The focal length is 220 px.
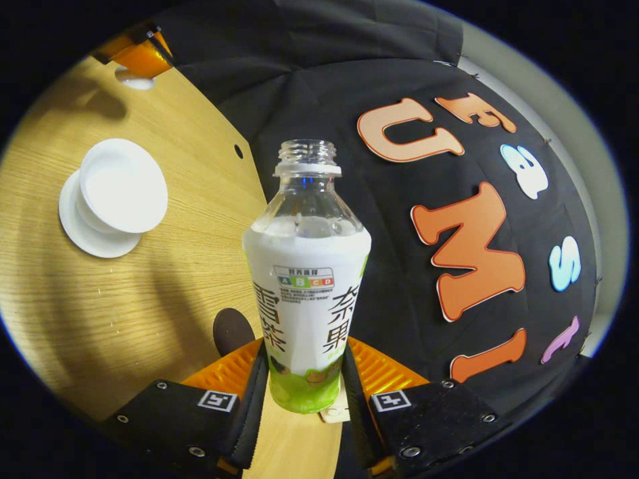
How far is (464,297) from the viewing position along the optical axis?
1.514 ft

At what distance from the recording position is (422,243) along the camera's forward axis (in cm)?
51.7

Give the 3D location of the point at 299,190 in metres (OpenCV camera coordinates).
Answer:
(-0.008, -0.023, 0.089)

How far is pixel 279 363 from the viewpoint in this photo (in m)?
0.10

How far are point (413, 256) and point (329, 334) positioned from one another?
19.15 inches

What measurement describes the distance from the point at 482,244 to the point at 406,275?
0.25 meters

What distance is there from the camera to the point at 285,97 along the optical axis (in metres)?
0.57

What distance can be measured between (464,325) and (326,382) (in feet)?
1.78

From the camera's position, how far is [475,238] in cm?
48.0

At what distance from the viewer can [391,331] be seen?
501mm

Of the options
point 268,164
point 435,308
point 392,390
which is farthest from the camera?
point 268,164

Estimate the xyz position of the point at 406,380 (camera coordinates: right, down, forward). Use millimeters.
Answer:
(45, 78, 80)

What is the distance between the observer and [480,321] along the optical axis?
0.43 meters

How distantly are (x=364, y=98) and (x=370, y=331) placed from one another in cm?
83.5

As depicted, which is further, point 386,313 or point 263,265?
point 386,313

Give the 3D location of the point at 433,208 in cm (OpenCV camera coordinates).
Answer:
(30.6, -9.5, 51.9)

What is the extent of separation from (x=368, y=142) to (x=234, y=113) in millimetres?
453

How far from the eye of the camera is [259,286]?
8.9cm

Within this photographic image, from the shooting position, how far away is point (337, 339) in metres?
0.10

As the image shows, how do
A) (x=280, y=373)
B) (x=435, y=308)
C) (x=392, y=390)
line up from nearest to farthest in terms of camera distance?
(x=392, y=390) < (x=280, y=373) < (x=435, y=308)

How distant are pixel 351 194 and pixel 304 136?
0.897 feet

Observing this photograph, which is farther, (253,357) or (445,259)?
(445,259)

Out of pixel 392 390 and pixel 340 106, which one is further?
pixel 340 106
